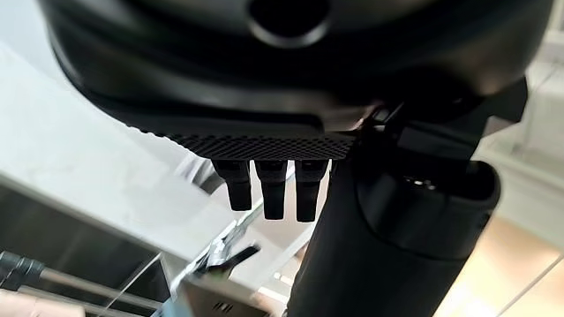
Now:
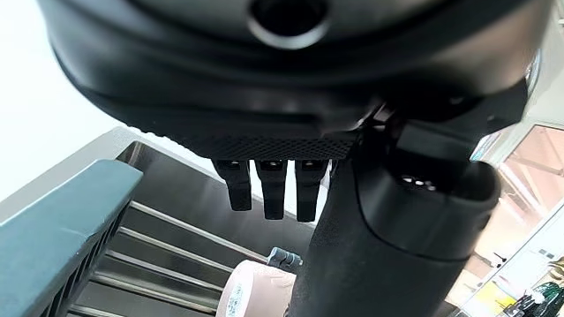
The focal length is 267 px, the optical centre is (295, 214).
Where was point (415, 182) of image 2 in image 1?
on the gripper
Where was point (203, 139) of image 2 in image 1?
on the gripper
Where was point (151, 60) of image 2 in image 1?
on the gripper
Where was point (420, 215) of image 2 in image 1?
on the gripper
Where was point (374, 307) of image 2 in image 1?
on the gripper
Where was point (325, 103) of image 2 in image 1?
on the gripper
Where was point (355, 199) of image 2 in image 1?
on the gripper
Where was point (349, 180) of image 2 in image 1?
on the gripper
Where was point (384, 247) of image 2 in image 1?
on the gripper
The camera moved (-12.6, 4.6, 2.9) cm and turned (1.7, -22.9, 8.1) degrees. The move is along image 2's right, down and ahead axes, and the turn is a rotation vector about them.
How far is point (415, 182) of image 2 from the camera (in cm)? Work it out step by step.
Same point in image 1: it moves with the camera, so can't triangulate
Depth ≈ 5.8 cm
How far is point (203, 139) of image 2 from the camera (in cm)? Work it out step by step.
Same point in image 1: it moves with the camera, so can't triangulate
Depth ≈ 7.0 cm
